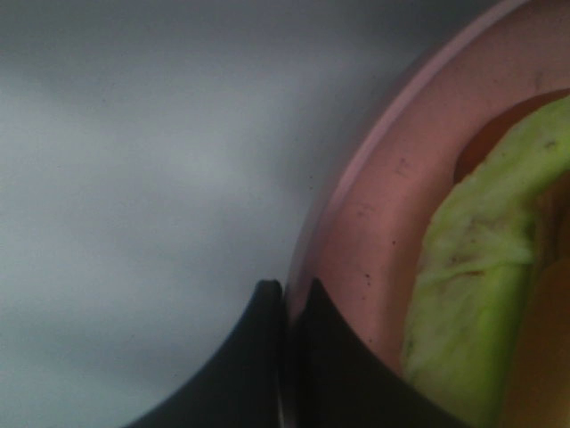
Prompt: ok so the spot at pixel (319,375) and the spot at pixel (217,183), which one is further away from the camera in this shot
Response: The spot at pixel (217,183)

Prompt: how much deeper in the frame is the spot at pixel (252,56) than the spot at pixel (549,100)
Response: 87 mm

Prompt: Which has the lower depth value, the spot at pixel (448,102) or the spot at pixel (191,56)?
Response: The spot at pixel (448,102)

Prompt: How far are the spot at pixel (319,375) and the spot at pixel (90,295) from each other?
Response: 176 mm

